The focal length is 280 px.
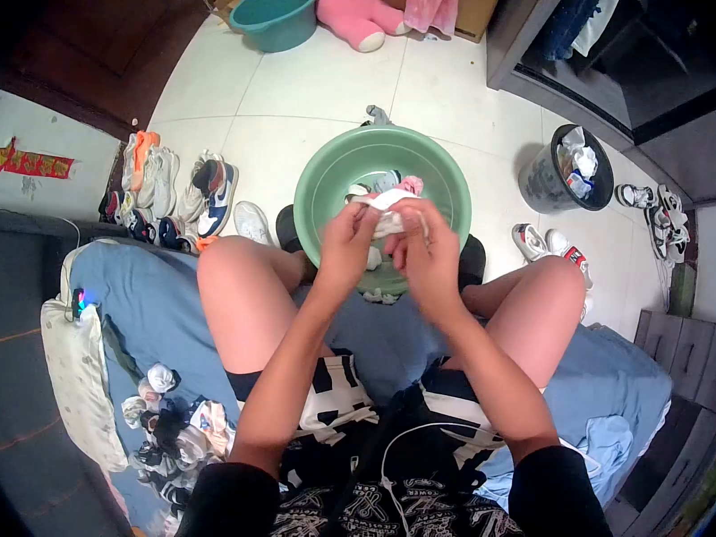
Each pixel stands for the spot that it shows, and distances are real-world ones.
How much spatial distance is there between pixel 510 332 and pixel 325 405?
0.296 m

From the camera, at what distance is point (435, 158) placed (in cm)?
68.5

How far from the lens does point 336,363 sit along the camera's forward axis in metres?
0.424

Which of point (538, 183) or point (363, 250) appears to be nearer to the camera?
point (363, 250)

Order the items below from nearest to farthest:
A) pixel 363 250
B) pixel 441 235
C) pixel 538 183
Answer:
pixel 441 235
pixel 363 250
pixel 538 183

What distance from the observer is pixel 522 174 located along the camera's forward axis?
2.697 feet

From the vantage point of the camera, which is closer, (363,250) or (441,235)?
(441,235)

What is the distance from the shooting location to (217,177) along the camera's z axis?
0.796 m

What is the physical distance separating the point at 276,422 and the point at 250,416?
0.037 metres

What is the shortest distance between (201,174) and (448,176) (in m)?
0.794

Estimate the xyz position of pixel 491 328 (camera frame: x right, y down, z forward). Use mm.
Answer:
(206, 91, 382)

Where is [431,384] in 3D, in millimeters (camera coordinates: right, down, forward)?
(124, 196, 424)

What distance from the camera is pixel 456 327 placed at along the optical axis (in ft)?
0.953

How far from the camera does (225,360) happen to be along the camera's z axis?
35.8 centimetres

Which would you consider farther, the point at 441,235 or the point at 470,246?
the point at 470,246

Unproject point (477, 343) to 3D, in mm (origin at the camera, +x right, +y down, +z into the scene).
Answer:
(137, 86, 286)

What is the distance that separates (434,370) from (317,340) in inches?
9.39

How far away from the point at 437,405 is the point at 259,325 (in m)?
0.298

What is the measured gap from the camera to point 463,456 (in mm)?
358

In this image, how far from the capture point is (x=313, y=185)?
712mm

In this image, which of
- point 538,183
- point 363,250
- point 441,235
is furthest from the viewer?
point 538,183

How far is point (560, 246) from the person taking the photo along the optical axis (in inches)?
31.54

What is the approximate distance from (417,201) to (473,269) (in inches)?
22.60
